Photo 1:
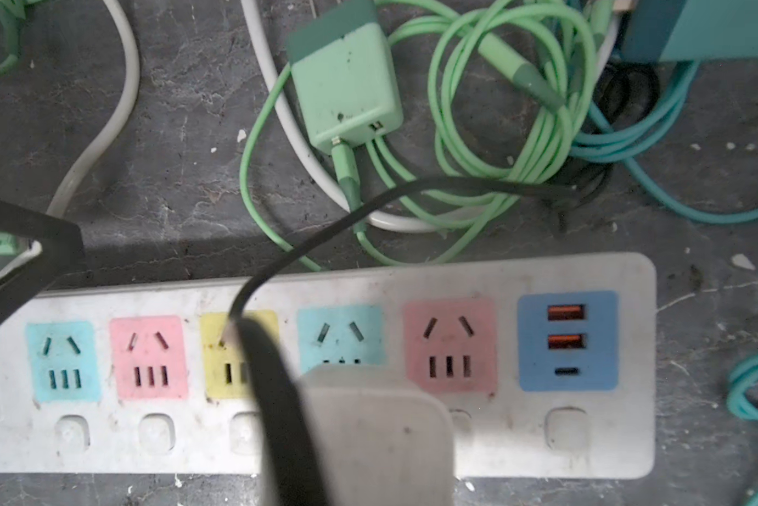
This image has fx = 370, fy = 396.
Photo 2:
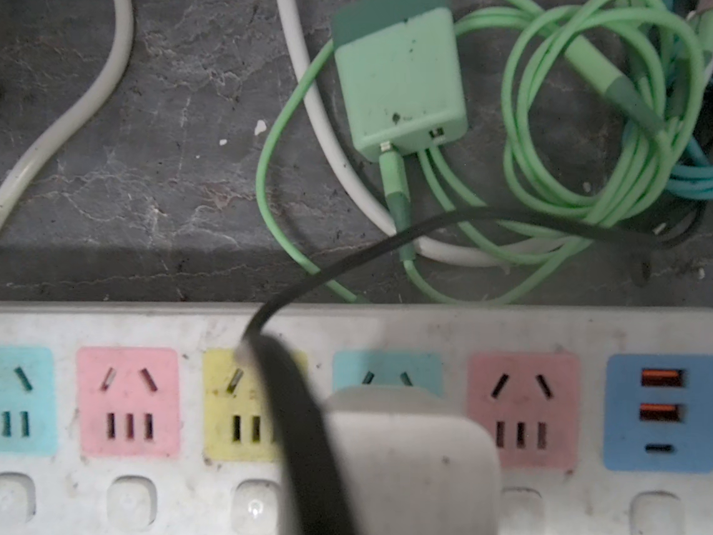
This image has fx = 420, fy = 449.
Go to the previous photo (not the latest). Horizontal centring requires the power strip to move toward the right.
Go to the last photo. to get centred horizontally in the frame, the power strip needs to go right.
